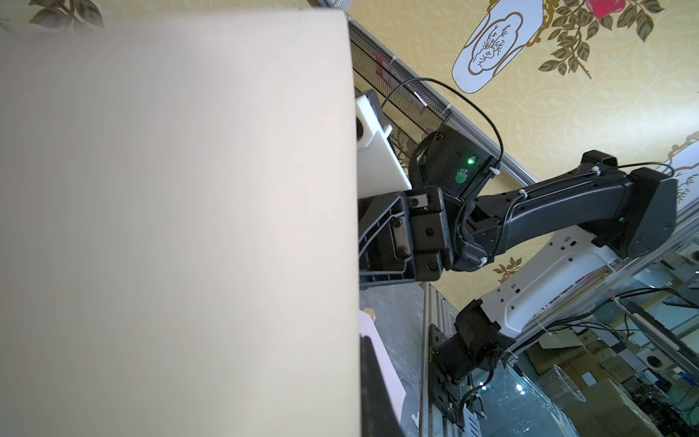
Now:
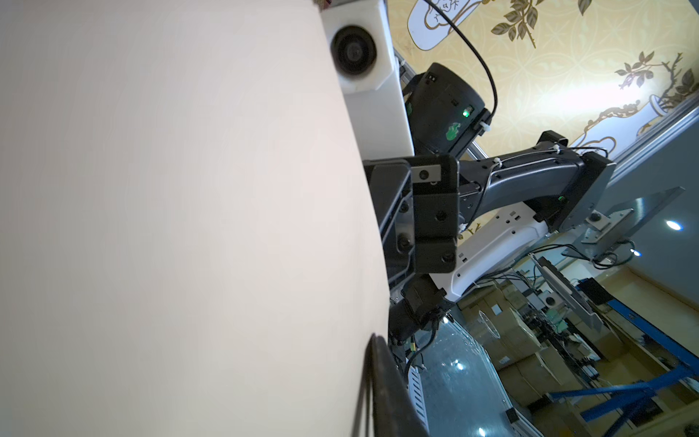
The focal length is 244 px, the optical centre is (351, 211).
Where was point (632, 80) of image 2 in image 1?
out of view
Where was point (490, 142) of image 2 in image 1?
[549, 174]
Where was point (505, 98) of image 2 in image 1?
[562, 130]
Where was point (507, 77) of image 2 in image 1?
[562, 109]
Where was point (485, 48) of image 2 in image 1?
[534, 84]
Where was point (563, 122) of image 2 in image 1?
[638, 149]
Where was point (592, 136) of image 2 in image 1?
[680, 162]
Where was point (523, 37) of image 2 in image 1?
[576, 70]
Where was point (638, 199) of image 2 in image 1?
out of view
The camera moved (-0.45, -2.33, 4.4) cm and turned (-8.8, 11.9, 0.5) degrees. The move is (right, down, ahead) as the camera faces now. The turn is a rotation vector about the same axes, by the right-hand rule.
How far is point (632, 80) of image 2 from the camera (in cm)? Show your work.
Match in image 1: out of view, so can't triangulate
Depth by eye ~ 61.4 cm
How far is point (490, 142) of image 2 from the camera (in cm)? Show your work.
Match in image 1: (549, 174)
Lens distortion: small
Corrected for the turn = (549, 174) rotated by (8.8, -11.9, -0.5) degrees = (481, 140)
Disparity in x = 481 - 490 = -9 px, too small to triangulate
Depth by eye ~ 69.3 cm
